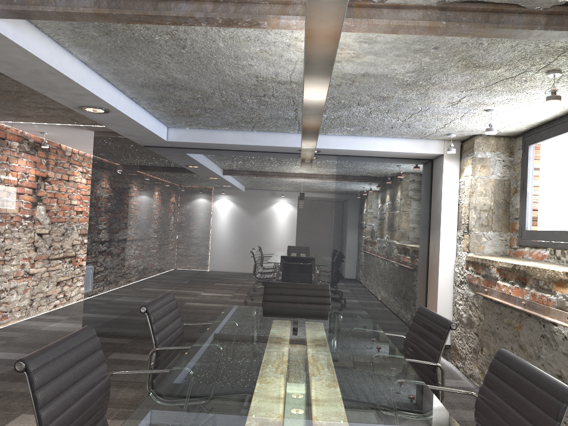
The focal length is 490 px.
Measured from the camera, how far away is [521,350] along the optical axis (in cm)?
326

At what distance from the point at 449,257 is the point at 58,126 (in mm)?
3839

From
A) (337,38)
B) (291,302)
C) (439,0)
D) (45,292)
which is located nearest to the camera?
(337,38)

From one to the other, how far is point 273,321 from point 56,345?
1.38 meters

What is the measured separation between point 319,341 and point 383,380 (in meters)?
0.58

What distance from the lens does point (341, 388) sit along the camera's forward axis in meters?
1.65

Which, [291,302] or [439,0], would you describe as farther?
[291,302]

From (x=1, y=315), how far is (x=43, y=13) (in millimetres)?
2641

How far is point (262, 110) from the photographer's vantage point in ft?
12.8

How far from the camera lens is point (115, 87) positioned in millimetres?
3440

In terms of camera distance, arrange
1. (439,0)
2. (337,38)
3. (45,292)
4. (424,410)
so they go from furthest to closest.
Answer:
(45,292) > (439,0) > (424,410) > (337,38)

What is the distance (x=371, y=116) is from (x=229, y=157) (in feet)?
5.99

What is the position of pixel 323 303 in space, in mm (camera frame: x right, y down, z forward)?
(280, 640, 3473)

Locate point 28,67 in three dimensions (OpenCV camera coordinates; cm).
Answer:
(-136, -77, 261)

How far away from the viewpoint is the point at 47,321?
176 inches

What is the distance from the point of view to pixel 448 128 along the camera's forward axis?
4216 millimetres

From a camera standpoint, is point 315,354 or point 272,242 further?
point 272,242

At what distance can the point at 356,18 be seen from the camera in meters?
1.95

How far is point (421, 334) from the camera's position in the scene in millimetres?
2534

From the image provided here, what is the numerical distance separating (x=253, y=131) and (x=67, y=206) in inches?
75.9

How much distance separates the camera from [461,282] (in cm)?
450

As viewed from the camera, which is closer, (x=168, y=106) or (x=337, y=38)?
(x=337, y=38)

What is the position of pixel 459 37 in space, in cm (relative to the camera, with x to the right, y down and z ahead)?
(81, -81, 226)
